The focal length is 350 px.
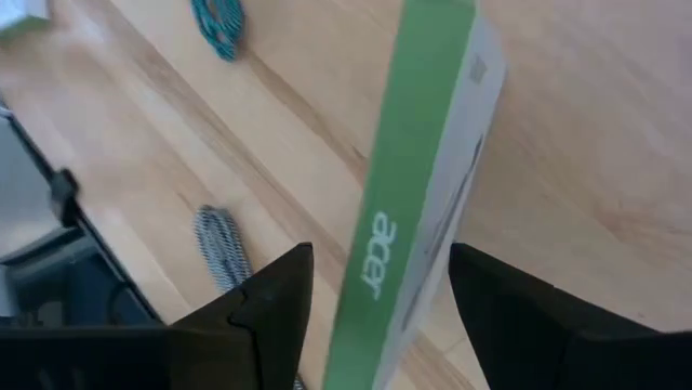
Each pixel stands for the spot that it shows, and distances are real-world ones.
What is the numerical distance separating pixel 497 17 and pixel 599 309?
0.380ft

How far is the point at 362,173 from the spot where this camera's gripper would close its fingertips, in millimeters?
75

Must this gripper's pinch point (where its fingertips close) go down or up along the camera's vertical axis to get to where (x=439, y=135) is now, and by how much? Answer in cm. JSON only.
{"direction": "up", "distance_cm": 3.1}

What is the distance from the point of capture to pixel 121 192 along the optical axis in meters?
0.288

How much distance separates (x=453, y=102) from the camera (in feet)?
0.233

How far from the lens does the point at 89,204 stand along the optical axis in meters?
0.318

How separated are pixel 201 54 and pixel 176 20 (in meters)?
0.030

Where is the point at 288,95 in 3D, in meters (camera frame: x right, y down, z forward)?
(-0.032, -0.055, 0.191)

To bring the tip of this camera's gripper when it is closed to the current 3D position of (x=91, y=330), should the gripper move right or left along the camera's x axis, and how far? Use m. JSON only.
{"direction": "left", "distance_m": 0.037}

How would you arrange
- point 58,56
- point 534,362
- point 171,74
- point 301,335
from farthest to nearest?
1. point 58,56
2. point 171,74
3. point 301,335
4. point 534,362

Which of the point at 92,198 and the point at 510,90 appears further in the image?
the point at 92,198

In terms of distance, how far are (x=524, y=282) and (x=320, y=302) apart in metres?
0.147

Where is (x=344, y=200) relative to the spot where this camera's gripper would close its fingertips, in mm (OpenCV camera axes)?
(-12, -17, 77)

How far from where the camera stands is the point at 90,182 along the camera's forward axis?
310mm

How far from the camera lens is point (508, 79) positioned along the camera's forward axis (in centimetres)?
13.8

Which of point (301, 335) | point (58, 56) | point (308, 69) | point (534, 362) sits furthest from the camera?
point (58, 56)

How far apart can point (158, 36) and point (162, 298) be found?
0.200 meters

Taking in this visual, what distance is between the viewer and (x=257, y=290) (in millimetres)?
72

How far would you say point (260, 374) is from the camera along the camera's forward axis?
0.062 metres

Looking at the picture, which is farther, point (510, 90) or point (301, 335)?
point (510, 90)

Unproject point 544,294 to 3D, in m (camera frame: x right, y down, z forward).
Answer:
(0.040, 0.020, 0.071)

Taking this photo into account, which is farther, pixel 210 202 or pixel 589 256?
pixel 210 202

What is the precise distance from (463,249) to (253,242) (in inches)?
6.15

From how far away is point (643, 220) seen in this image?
12.6 centimetres

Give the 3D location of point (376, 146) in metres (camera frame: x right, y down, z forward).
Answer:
(0.007, -0.011, 0.079)

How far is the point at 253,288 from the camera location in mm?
74

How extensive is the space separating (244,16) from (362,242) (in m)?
0.169
